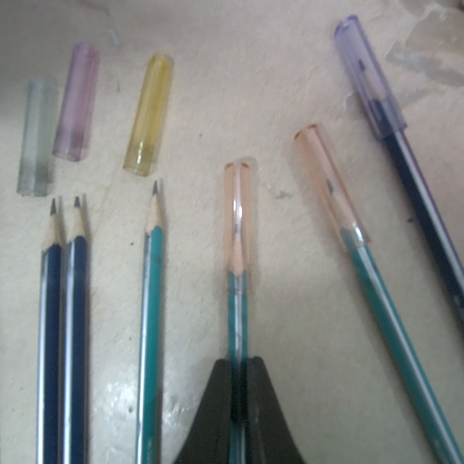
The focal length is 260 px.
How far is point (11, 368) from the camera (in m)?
0.107
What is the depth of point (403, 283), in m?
0.100
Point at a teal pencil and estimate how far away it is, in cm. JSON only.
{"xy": [237, 313], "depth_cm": 10.1}
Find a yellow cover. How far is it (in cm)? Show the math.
Pixel: (149, 116)
Opposite edges: (137, 174), (166, 55)
Size in pixels = √((166 - 137)² + (174 - 55)²) = 122 px
True size ≈ 5.2 cm
Distance = focal length · true size / size in pixels = 260 · 5.2 / 122 = 11.1 cm
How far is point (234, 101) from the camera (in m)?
0.113
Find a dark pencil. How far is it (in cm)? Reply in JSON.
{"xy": [442, 249], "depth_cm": 9.5}
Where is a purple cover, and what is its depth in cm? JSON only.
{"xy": [371, 75], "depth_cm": 10.3}
